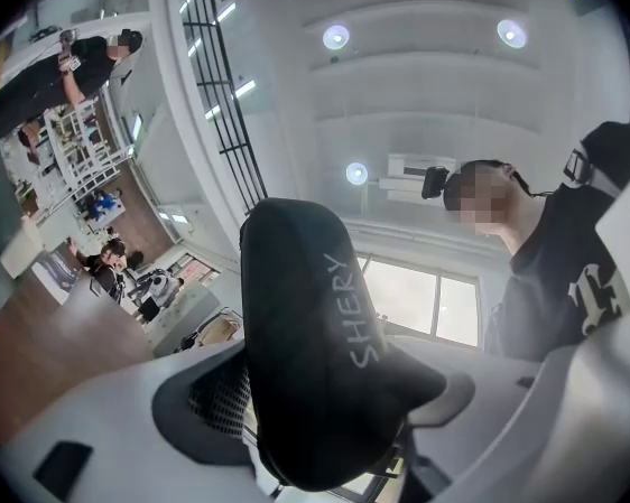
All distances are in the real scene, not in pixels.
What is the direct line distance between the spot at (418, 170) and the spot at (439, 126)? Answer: 1.32m.
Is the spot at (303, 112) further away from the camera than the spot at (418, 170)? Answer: Yes.
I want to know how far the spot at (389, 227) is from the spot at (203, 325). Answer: 4.26m.
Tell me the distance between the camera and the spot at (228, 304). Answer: 3.34m.
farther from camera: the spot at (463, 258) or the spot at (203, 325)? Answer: The spot at (463, 258).
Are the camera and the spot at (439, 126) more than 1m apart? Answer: Yes.
